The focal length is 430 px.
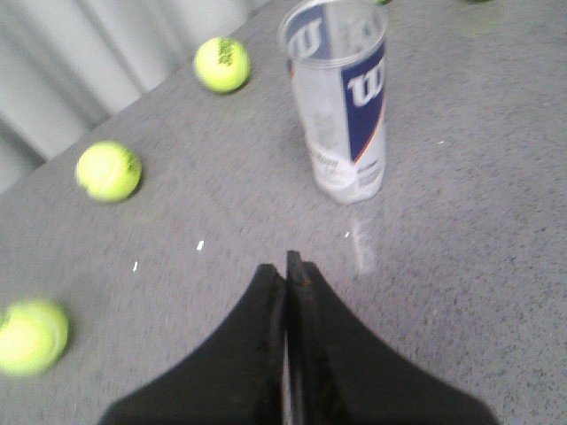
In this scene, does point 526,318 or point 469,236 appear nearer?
point 526,318

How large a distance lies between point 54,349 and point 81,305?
64mm

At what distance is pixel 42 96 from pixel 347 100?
409 millimetres

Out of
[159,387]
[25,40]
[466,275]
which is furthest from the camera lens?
[25,40]

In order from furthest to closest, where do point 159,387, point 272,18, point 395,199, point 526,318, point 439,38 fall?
point 272,18
point 439,38
point 395,199
point 526,318
point 159,387

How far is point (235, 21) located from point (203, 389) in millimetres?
655

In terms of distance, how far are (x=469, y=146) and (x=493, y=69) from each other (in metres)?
0.117

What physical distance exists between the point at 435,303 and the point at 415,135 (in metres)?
0.193

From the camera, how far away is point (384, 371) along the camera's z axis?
6.8cm

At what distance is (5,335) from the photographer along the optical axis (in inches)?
15.72

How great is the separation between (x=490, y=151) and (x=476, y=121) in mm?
43

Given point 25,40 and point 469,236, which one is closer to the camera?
point 469,236

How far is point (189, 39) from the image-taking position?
0.631 meters

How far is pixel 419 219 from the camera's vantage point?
44.2cm

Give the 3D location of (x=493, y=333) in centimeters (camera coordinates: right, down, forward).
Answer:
(17.9, 12.1, 37.6)

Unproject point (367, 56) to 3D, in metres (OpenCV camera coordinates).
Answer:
(0.056, -0.092, 0.293)

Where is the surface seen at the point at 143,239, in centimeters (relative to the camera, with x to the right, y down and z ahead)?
(-16.1, 5.4, 50.0)

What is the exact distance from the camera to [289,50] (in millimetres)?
312

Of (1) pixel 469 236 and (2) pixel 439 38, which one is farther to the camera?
(2) pixel 439 38

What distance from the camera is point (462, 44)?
0.550 m

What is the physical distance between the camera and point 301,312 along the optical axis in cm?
9.3

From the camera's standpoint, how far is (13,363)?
0.403m

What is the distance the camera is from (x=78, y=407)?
417mm
